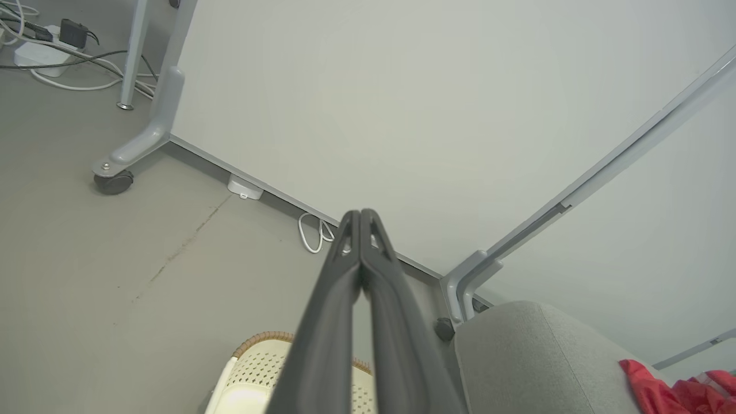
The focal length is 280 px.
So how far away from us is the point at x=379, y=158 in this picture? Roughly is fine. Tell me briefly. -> Approximately 72 cm.
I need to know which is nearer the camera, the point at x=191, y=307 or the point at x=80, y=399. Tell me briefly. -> The point at x=80, y=399.
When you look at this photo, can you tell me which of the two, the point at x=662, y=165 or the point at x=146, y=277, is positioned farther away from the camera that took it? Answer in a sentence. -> The point at x=662, y=165 is the more distant one.
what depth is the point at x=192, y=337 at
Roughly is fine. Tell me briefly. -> 49 cm or so.
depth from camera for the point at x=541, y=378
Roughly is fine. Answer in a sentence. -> The depth is 49 cm.
